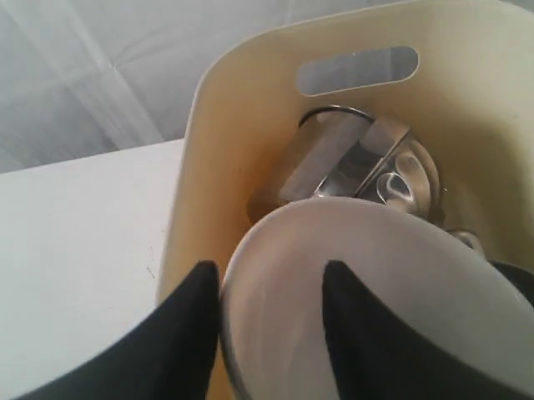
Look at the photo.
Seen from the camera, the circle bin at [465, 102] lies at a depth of 0.265 meters.
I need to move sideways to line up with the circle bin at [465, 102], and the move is 0.126 meters right.
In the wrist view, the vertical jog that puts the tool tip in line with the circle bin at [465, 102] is 0.027 meters up.
